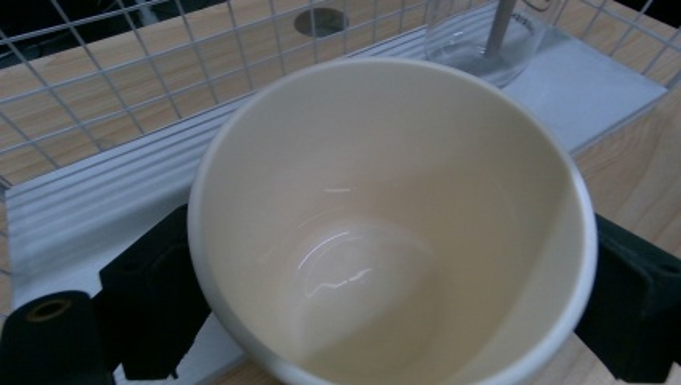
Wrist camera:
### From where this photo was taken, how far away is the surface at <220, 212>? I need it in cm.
7.7

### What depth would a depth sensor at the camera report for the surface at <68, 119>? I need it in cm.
24.9

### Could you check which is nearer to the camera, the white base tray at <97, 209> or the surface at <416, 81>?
surface at <416, 81>

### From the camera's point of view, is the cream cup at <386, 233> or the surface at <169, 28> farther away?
surface at <169, 28>

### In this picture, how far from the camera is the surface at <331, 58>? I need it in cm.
28.0

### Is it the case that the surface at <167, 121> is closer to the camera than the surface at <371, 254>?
no

